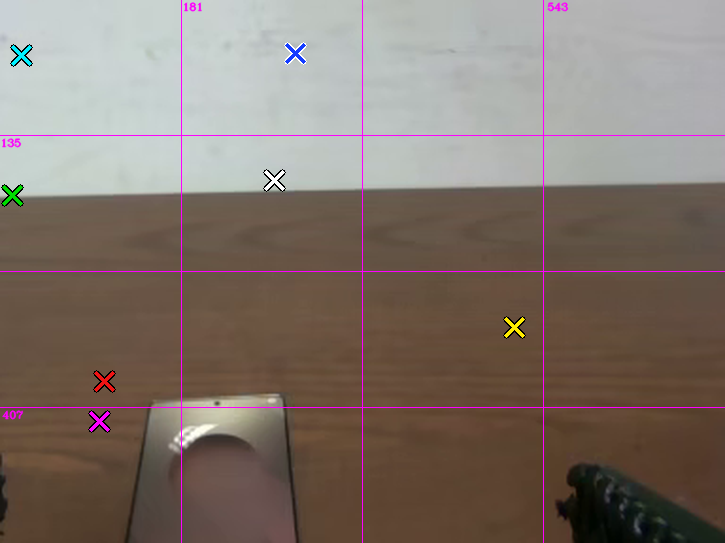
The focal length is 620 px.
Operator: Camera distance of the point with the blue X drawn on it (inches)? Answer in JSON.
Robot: {"value_in": 22.3}
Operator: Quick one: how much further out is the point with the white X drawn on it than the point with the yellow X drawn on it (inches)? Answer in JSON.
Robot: {"value_in": 6.9}
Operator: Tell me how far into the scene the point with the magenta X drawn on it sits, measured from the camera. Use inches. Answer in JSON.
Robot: {"value_in": 12.8}
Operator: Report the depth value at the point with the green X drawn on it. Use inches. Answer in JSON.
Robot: {"value_in": 22.0}
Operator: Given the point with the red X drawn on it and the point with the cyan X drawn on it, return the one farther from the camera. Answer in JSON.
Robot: {"value": "point with the cyan X drawn on it"}
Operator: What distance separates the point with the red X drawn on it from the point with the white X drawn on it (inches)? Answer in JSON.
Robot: {"value_in": 12.6}
